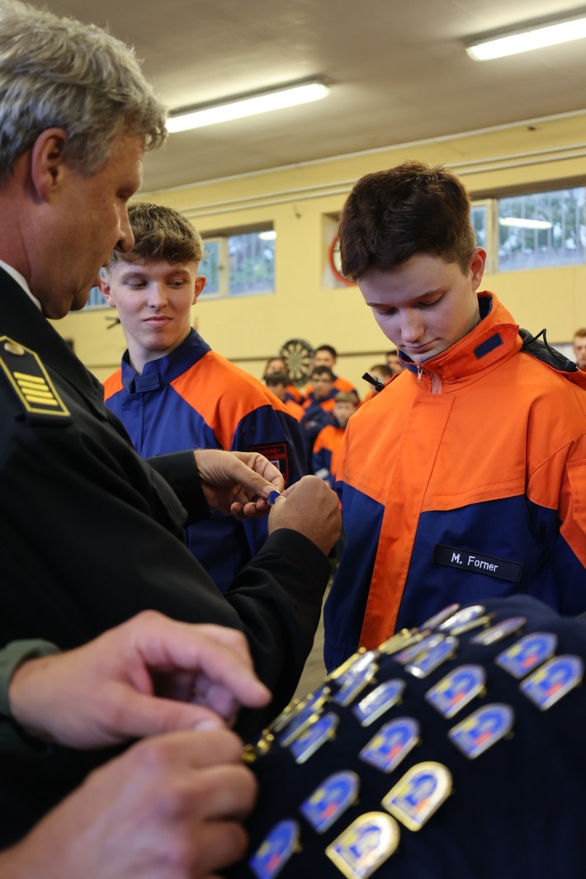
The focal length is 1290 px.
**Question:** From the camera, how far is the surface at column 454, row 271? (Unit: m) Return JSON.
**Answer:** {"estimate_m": 2.29}

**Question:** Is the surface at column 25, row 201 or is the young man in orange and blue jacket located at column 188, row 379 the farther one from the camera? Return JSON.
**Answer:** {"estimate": "young man in orange and blue jacket located at column 188, row 379"}

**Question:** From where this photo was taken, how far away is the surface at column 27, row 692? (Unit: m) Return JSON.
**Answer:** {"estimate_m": 1.32}

